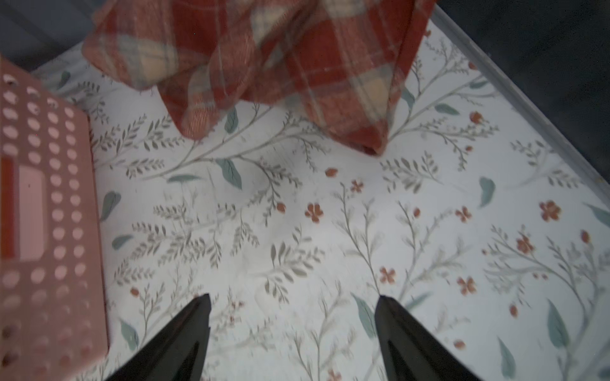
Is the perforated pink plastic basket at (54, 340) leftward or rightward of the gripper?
left

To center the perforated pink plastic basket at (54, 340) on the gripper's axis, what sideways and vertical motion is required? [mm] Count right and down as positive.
(-189, 84)

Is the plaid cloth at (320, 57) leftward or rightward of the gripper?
right

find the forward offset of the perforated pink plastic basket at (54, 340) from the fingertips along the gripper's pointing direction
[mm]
34

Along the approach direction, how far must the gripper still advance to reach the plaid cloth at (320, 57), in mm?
160

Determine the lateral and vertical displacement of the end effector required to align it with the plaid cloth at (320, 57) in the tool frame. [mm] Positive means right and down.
(18, -100)

